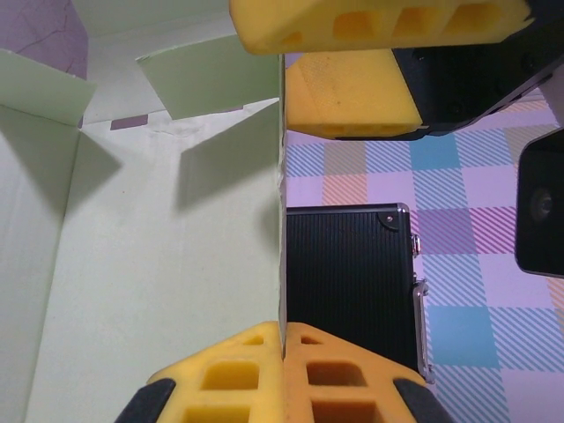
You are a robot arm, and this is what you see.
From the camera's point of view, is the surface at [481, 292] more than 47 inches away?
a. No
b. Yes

a.

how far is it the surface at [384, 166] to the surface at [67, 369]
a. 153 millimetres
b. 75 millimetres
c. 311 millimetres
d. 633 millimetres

d.

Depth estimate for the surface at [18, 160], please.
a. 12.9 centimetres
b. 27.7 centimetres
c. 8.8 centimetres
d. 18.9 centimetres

d.

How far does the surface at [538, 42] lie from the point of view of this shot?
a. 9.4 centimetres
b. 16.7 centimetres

a.

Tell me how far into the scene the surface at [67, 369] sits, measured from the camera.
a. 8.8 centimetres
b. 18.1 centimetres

b.

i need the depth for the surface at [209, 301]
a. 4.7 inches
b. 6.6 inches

b.

